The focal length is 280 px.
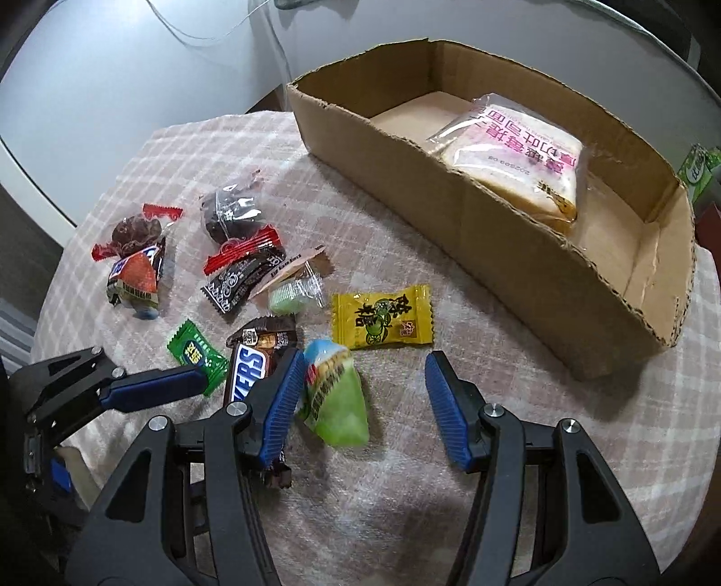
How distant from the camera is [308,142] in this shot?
0.605 feet

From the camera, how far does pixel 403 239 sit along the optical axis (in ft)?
0.506

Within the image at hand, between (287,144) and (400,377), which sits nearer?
(400,377)

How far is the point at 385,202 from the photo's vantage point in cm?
16.1

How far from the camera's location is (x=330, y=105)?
0.120 m

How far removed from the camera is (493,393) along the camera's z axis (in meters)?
0.111

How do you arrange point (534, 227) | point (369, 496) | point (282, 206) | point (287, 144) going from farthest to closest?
point (287, 144), point (282, 206), point (369, 496), point (534, 227)

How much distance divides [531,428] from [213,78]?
69.9 centimetres

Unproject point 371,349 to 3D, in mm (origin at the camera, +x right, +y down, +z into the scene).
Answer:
(5, 31, 129)

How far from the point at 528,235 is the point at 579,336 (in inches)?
1.99

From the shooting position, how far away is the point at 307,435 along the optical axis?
11.2 cm

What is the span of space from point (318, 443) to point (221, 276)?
0.358 ft

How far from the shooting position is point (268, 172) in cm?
20.1

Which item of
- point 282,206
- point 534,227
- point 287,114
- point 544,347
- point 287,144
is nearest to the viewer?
point 534,227

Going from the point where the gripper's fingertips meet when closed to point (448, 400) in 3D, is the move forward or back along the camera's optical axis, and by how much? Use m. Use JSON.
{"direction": "back", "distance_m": 0.044}

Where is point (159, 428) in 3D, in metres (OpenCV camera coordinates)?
(-0.061, 0.043, 0.058)

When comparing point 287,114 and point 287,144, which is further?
point 287,114

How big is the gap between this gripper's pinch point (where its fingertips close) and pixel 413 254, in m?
0.063

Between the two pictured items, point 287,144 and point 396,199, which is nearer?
point 396,199

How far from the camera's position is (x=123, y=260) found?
0.528 feet

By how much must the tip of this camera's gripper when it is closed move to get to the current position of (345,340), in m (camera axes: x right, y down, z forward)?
(-0.009, -0.010, 0.001)

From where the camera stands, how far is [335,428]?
0.097 metres

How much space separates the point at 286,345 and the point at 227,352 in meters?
0.040

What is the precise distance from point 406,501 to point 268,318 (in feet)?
0.360

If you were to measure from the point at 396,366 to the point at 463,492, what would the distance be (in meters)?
0.069

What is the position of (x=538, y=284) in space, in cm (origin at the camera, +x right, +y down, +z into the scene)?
(6.8, 0.0, 9.2)

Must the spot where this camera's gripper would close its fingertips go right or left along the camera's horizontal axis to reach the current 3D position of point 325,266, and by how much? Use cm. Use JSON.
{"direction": "left", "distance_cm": 2.1}
